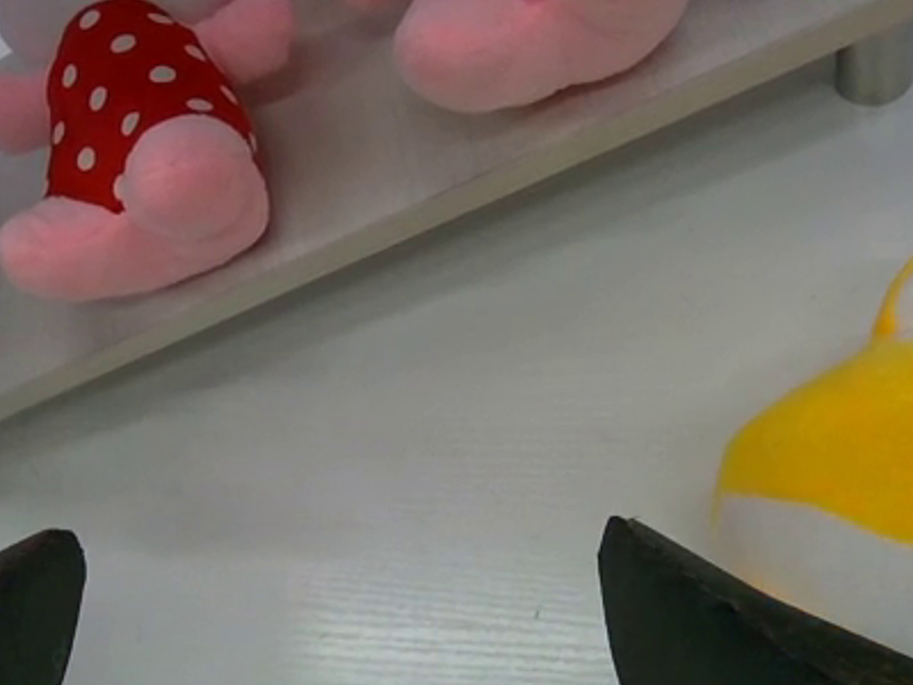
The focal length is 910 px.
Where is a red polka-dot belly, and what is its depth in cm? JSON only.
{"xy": [128, 71], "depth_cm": 29.7}
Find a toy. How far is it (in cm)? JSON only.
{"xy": [133, 23], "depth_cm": 30.4}
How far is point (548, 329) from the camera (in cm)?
35.4
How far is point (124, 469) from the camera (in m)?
0.430
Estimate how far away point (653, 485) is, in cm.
31.7
